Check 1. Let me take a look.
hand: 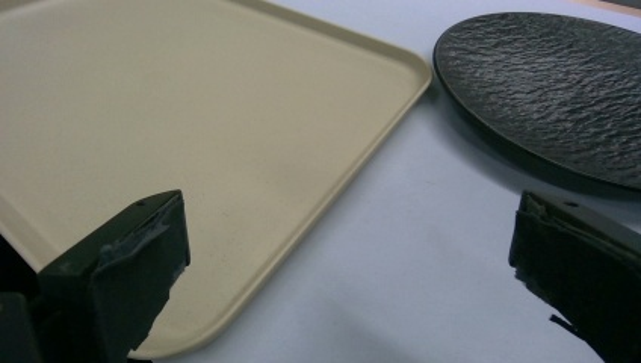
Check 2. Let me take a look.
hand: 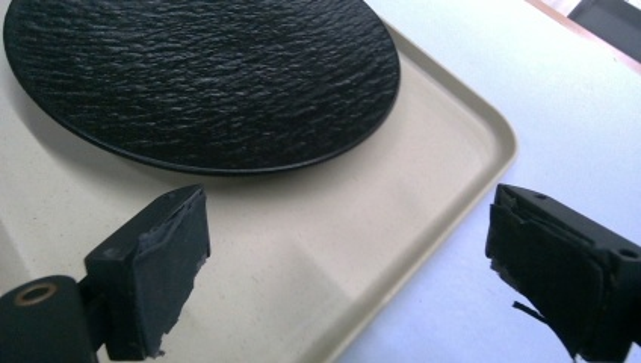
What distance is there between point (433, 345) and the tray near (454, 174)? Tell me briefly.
Just about 4 in.
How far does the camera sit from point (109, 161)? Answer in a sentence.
The camera is 6 in from point (109, 161).
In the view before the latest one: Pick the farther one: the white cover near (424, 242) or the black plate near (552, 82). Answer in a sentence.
I'd go with the black plate.
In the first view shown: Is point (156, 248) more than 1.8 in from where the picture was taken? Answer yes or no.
yes
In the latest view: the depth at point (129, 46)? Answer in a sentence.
It's 7 in away.
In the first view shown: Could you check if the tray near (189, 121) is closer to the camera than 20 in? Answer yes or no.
yes
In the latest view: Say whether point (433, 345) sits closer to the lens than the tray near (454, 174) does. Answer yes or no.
yes
